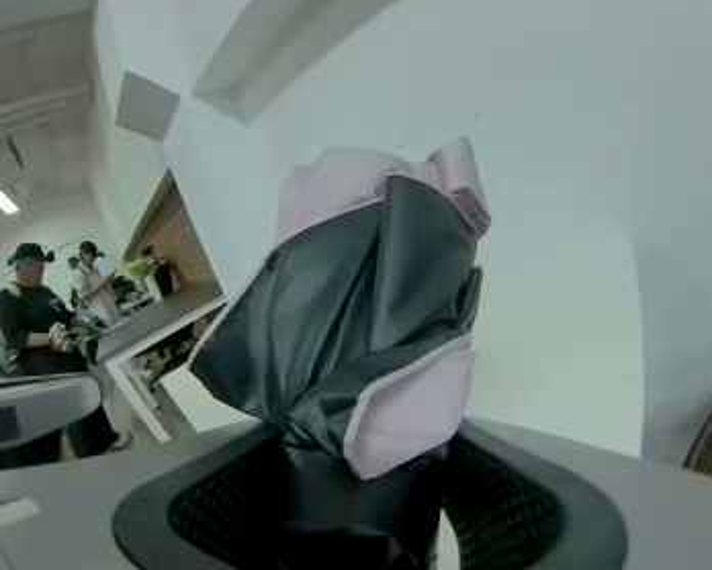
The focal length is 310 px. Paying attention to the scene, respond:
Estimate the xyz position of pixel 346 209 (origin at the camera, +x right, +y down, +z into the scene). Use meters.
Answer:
(-0.003, -0.026, 0.104)

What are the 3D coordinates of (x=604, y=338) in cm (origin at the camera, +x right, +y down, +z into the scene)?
(26.9, 6.1, 27.9)

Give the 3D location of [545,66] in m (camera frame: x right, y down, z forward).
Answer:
(0.309, -0.355, 0.386)

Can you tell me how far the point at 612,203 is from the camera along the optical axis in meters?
0.415

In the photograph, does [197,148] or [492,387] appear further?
[197,148]

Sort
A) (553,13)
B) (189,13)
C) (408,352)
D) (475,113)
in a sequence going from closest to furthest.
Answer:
(408,352), (553,13), (475,113), (189,13)

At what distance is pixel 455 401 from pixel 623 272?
1.478 feet

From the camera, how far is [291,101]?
781 mm

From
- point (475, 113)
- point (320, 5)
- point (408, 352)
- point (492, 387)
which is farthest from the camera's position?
point (320, 5)

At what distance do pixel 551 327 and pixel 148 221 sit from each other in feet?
9.998

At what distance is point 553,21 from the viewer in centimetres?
33.9

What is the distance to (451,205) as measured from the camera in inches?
4.11

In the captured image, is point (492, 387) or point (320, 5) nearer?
point (492, 387)

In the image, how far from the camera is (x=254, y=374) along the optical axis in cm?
9.8

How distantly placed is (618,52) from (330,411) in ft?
1.956

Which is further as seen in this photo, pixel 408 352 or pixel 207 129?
pixel 207 129

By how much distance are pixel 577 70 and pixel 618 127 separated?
0.366 ft

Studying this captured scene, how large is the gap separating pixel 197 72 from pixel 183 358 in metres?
2.661

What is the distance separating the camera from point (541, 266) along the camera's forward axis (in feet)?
1.605

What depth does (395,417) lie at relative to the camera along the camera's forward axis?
0.274 ft

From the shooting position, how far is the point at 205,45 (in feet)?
2.212

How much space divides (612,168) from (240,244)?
3.213 feet

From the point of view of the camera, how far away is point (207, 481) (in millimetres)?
67
